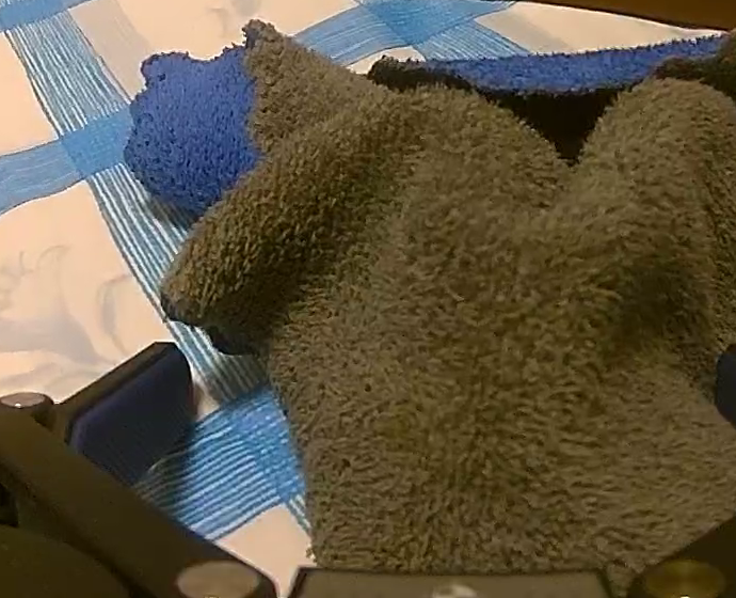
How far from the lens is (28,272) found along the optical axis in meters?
0.187

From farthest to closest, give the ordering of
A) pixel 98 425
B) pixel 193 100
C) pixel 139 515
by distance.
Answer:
pixel 193 100, pixel 98 425, pixel 139 515

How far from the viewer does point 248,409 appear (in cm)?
15.5

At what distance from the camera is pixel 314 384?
136mm

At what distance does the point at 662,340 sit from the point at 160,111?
0.416 feet

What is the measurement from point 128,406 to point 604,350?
0.248ft

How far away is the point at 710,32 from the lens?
0.241 m

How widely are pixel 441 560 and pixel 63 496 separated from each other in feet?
0.197

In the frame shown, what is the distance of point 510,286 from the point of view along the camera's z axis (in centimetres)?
12.1

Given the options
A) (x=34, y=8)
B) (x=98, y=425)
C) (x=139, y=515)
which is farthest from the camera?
(x=34, y=8)

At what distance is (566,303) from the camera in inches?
4.62

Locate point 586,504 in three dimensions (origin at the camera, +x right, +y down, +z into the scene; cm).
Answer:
(3.2, 3.2, 11.4)

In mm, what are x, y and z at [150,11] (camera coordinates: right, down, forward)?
(-84, -105, 279)

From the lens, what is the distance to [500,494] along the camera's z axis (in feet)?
0.385

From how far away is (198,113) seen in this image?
0.176 m

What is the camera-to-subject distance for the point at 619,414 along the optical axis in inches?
4.65

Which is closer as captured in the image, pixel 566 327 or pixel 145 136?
pixel 566 327

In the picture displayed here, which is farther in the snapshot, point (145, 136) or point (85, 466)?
point (145, 136)

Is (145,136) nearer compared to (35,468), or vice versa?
(35,468)

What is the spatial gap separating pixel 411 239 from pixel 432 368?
0.021 metres

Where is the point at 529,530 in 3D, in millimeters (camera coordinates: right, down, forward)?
(23, 36, 115)

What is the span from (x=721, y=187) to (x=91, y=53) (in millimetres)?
216

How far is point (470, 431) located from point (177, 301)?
0.182 ft
